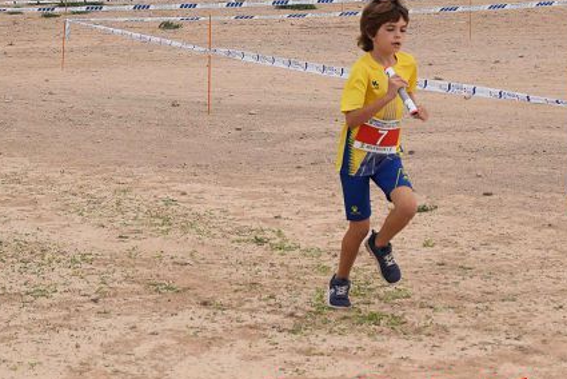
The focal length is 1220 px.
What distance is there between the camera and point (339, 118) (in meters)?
13.4

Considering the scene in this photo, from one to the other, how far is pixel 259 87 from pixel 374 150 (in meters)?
9.36

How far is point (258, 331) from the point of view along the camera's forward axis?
6.73m

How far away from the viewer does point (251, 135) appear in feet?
41.8

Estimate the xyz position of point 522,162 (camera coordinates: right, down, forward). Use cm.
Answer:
(219, -25, 1115)

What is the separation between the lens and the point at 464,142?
40.0ft

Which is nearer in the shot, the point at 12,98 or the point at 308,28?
the point at 12,98

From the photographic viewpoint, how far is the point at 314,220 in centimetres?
923

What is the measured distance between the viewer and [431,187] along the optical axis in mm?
10237

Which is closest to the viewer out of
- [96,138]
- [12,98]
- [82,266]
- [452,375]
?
[452,375]

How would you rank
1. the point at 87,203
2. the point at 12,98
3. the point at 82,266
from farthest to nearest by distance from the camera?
the point at 12,98, the point at 87,203, the point at 82,266

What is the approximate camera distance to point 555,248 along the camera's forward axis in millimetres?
8298

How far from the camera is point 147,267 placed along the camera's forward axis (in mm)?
7975

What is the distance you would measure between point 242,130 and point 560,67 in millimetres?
6967

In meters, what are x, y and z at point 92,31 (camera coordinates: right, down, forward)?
(-3.65, -3.03, 23.43)

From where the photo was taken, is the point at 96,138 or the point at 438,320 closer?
the point at 438,320

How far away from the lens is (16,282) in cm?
766

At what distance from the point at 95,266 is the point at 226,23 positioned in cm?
1674

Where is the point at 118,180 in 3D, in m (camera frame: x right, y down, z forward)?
(-1.42, -0.08, 10.58)

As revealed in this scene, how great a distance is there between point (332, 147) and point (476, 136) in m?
1.58

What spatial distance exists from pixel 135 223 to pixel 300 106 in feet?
18.9

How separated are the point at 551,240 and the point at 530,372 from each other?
2635 millimetres

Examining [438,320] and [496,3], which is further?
[496,3]
